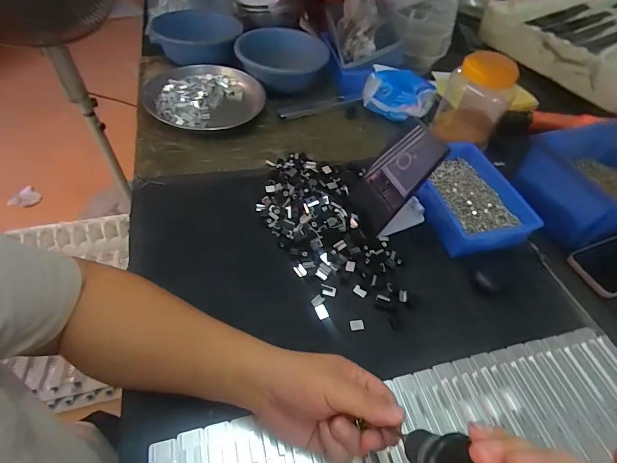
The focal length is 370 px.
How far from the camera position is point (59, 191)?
1.65 metres

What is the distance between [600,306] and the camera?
563mm

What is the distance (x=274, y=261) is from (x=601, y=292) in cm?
46.5

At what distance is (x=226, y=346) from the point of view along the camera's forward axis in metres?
0.35

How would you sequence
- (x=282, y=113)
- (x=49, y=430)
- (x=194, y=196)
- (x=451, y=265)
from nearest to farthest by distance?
(x=49, y=430) → (x=451, y=265) → (x=194, y=196) → (x=282, y=113)

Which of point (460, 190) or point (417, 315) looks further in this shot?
point (460, 190)

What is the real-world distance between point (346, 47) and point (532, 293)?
0.58 m

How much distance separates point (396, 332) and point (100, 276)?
13.47 inches

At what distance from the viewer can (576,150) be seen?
597mm

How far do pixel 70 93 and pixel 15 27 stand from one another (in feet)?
0.92

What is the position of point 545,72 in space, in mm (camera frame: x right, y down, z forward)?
(577, -386, 890)

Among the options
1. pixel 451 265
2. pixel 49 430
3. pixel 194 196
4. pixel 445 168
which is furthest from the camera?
pixel 445 168

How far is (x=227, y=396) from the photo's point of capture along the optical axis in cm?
34.7

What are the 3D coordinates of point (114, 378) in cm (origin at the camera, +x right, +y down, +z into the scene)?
(-19.4, 14.6, 36.5)

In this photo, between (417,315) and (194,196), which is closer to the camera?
(417,315)

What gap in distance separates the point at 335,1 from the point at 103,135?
2.946 feet

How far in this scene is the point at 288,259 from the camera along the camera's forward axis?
0.51 meters

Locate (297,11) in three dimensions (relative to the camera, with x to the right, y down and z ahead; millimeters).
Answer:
(-28, -548, 911)

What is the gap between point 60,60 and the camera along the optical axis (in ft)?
3.47

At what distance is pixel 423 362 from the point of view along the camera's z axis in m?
0.43

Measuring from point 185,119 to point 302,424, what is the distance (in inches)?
22.98

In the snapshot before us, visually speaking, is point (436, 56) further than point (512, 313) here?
Yes

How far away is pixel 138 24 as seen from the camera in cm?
110.0
